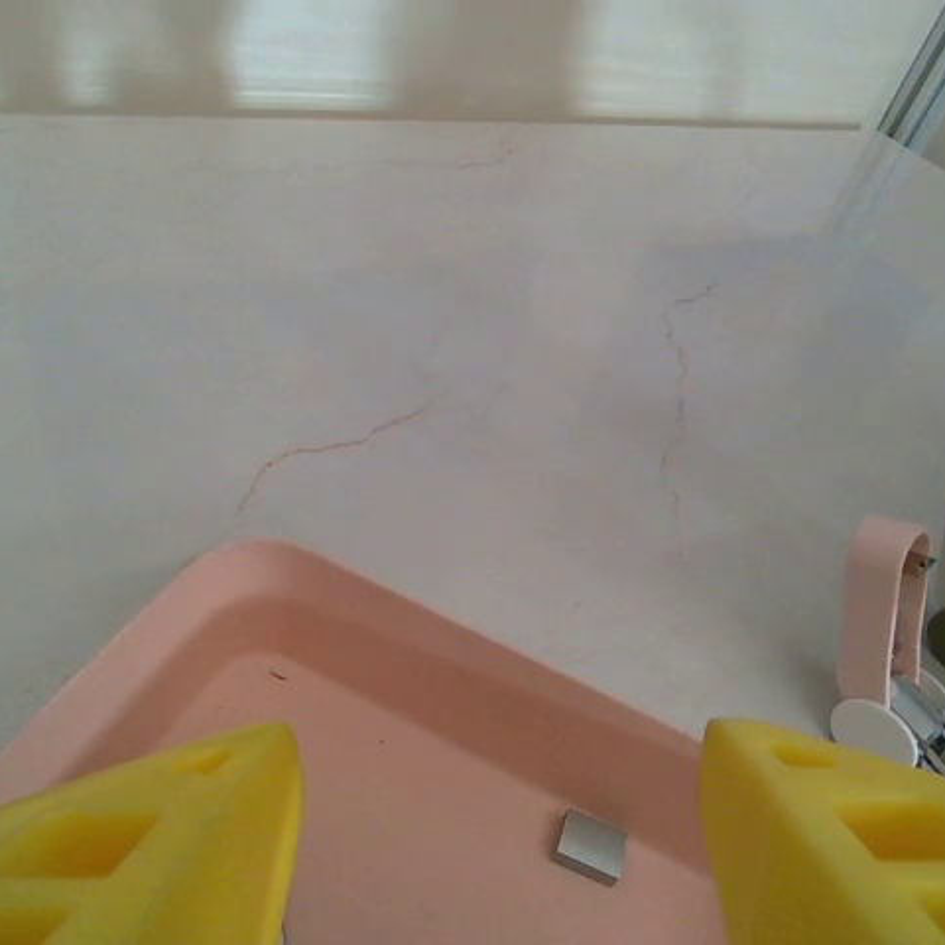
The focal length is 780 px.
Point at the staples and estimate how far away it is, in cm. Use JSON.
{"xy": [591, 845], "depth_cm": 19.7}
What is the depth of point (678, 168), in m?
0.571
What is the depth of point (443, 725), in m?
0.211
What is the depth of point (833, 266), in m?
0.507
